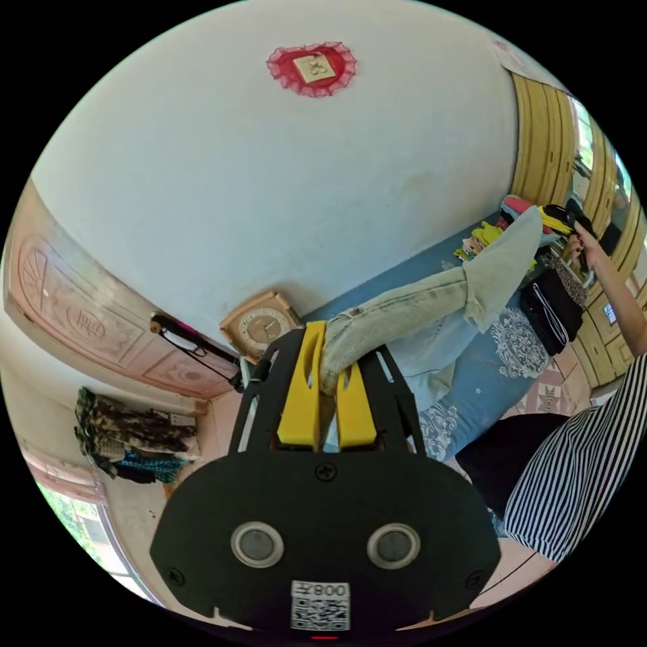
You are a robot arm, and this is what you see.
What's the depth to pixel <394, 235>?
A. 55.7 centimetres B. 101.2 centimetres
B.
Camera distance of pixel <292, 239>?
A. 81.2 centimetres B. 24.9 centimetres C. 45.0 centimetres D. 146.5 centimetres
A.
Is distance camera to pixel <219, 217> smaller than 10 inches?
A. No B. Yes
A.
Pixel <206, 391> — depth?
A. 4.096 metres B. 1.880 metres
B.
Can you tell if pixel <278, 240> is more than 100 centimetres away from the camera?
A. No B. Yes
A.
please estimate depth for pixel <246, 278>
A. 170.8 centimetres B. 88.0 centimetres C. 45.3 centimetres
B.
